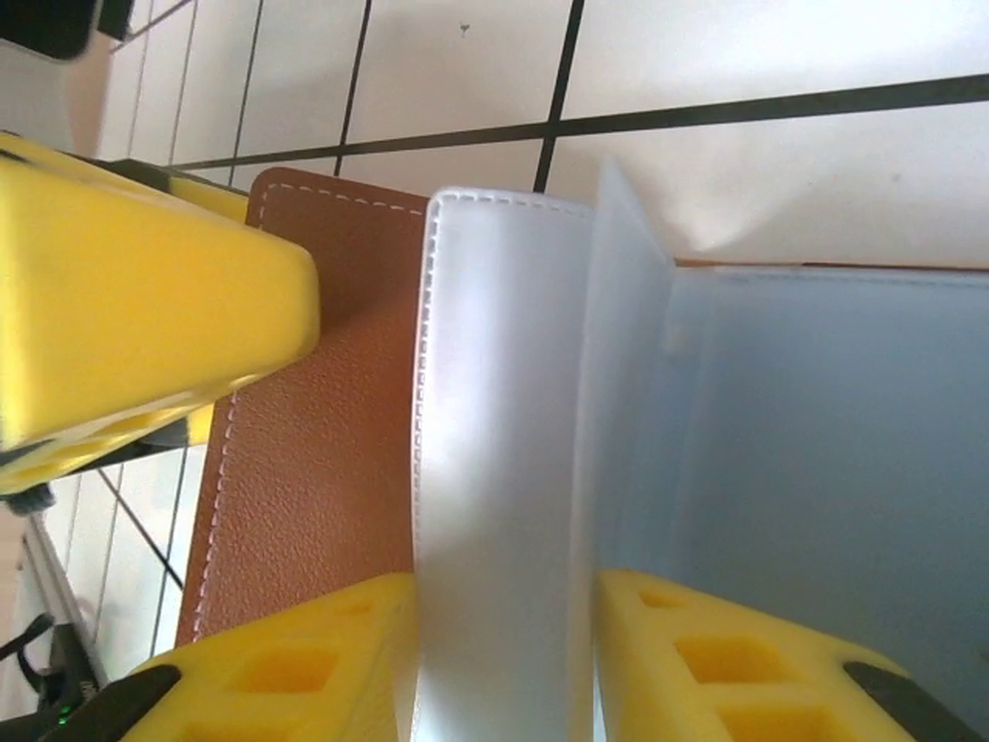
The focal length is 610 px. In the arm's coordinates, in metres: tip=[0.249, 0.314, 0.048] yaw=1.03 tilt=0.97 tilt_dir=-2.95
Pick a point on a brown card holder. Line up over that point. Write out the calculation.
Brown card holder: at (303, 517)
Spot straight below the gripper: (507, 602)
Gap right in the image ≈ -0.032 m
Gap up in the image ≈ 0.013 m
Image right, in the arm's axes = (cos(yaw), sin(yaw)) = (cos(1.03), sin(1.03)) = (0.515, 0.857)
Image up, in the arm's axes = (-sin(yaw), cos(yaw)) = (-0.857, 0.515)
Move = gap right · image right + gap up · image up = -0.032 · (0.515, 0.857) + 0.013 · (-0.857, 0.515) = (-0.028, -0.021) m
Target = tip + move = (0.249, 0.314) + (-0.028, -0.021) = (0.221, 0.293) m
Length of the move = √((-0.028)² + (-0.021)²) = 0.035 m
Already lined up (within 0.02 m)? 0.035 ≥ 0.02, so no
